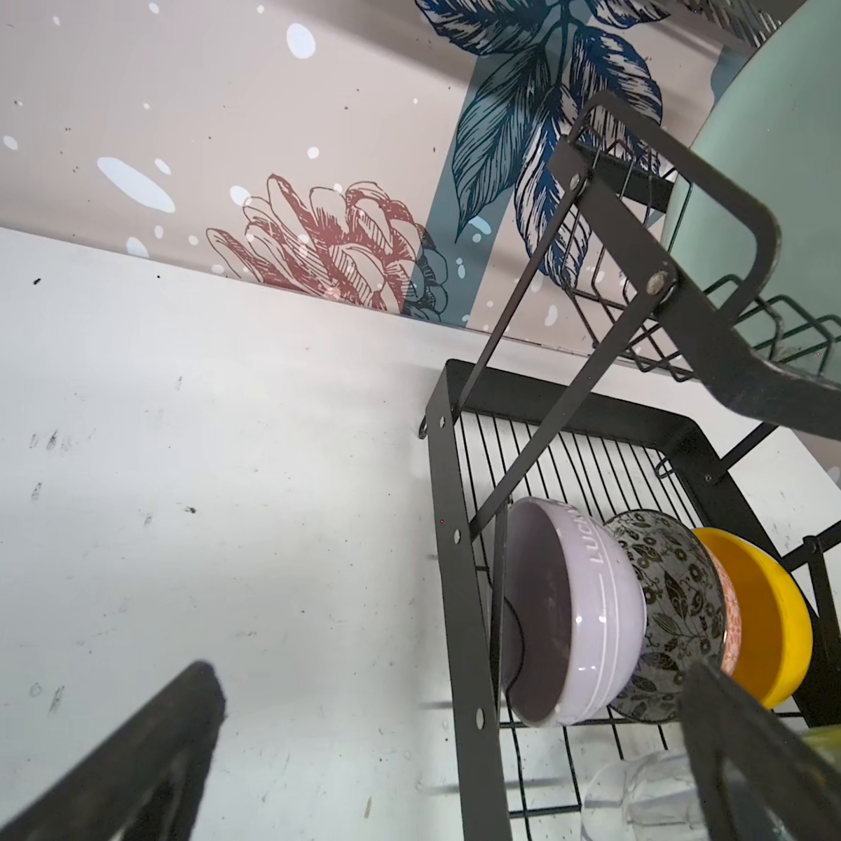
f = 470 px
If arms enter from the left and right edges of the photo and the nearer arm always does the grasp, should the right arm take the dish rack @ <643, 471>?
yes

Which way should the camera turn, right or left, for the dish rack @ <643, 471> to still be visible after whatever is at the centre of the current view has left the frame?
right

